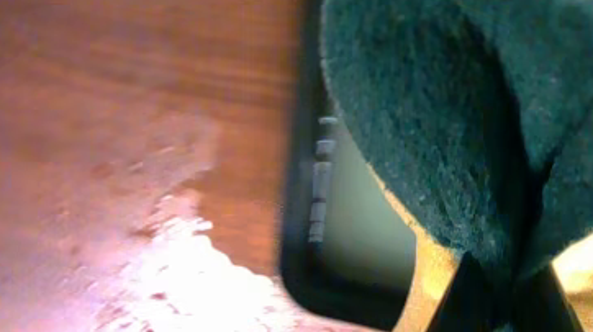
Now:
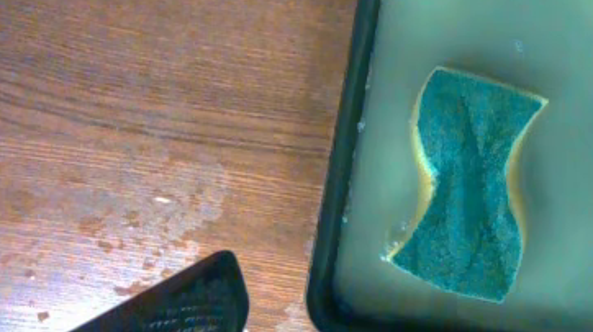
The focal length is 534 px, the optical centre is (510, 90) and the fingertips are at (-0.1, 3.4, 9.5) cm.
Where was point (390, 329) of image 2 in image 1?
[365, 294]
